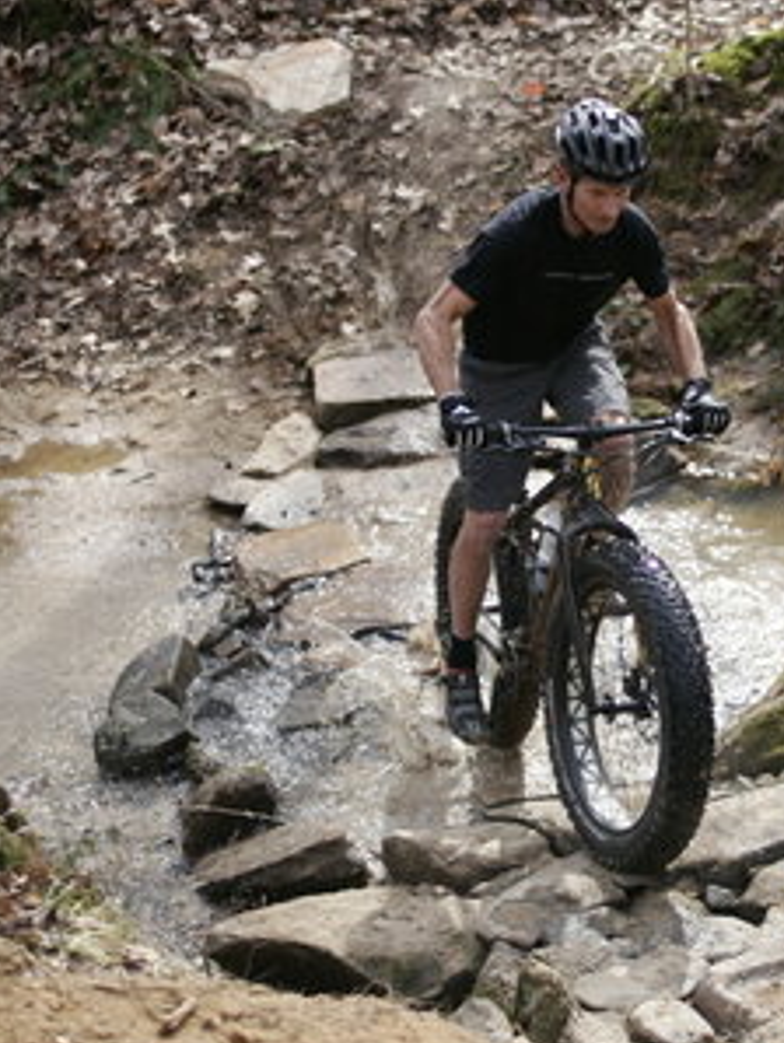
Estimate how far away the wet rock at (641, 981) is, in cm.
535.5
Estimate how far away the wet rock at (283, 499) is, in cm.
922.7
